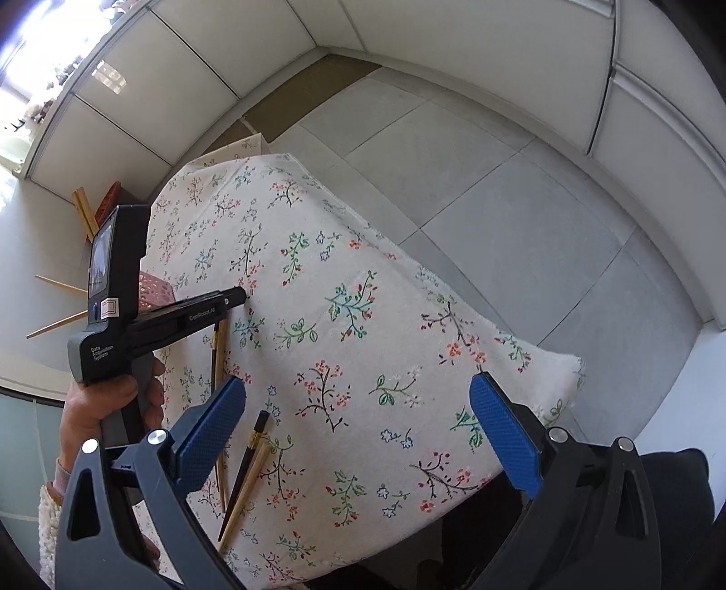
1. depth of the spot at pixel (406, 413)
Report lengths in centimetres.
I'd say 18.5 centimetres.
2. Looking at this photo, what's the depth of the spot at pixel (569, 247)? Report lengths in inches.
It's roughly 15.5 inches from the lens.
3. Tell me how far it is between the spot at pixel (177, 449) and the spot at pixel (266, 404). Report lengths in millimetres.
The distance is about 178 millimetres.
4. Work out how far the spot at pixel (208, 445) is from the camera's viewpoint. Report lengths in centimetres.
Maybe 7.5 centimetres.
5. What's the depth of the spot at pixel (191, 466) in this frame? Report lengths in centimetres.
I'd say 6.2 centimetres.
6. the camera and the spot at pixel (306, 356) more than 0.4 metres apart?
No.
